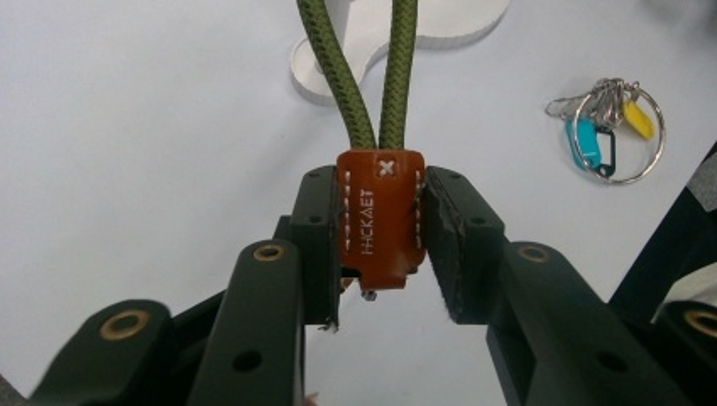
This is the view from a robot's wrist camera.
Figure out whether the point at (x=291, y=269) or the point at (x=256, y=60) is nearer the camera.
[A] the point at (x=256, y=60) [B] the point at (x=291, y=269)
[B] the point at (x=291, y=269)
Figure out whether the point at (x=9, y=271) or the point at (x=596, y=109) is nearer the camera.
[A] the point at (x=596, y=109) [B] the point at (x=9, y=271)
[B] the point at (x=9, y=271)
Measure the straight-line distance from the point at (x=596, y=109) to the point at (x=60, y=19).
[A] 0.095 meters [B] 0.045 meters [C] 0.431 meters [D] 0.203 meters
[C] 0.431 meters
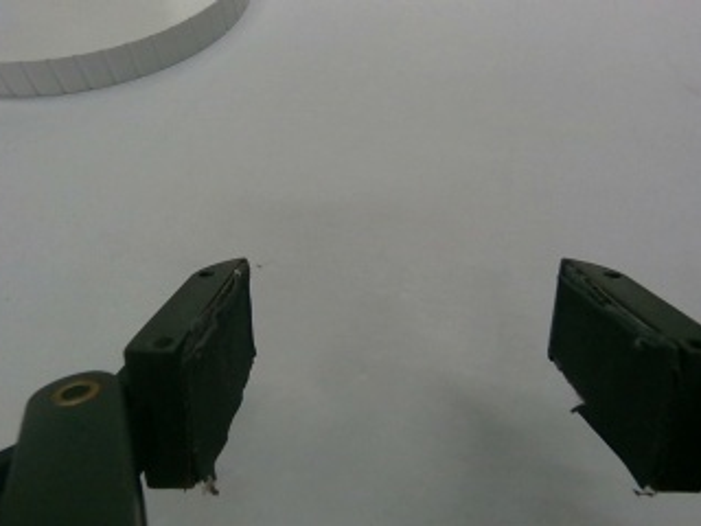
Figure out whether the point at (x=677, y=60) or the point at (x=71, y=336) is nearer the camera.
[A] the point at (x=71, y=336) [B] the point at (x=677, y=60)
[A] the point at (x=71, y=336)
Figure out whether the point at (x=585, y=130) or the point at (x=627, y=316) is nearer the camera.
[A] the point at (x=627, y=316) [B] the point at (x=585, y=130)
[A] the point at (x=627, y=316)
Measure the straight-line distance from the point at (x=651, y=145) to the point at (x=627, y=316).
[A] 0.686 meters [B] 0.314 meters [C] 1.498 meters [D] 0.144 meters
[D] 0.144 meters
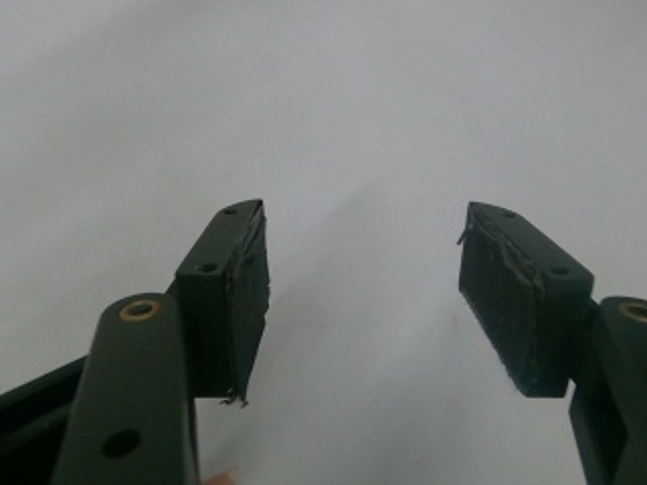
Figure out whether the point at (x=185, y=245) or the point at (x=271, y=465) is nearer the camera.
[A] the point at (x=185, y=245) [B] the point at (x=271, y=465)
[B] the point at (x=271, y=465)
Figure out whether the point at (x=284, y=376) or the point at (x=124, y=152) is nearer the camera.
[A] the point at (x=124, y=152) [B] the point at (x=284, y=376)
[B] the point at (x=284, y=376)
Measure the straight-line distance from the point at (x=271, y=465) to the point at (x=405, y=186).
[A] 0.174 meters [B] 0.036 meters [C] 0.061 meters [D] 0.103 meters
[D] 0.103 meters
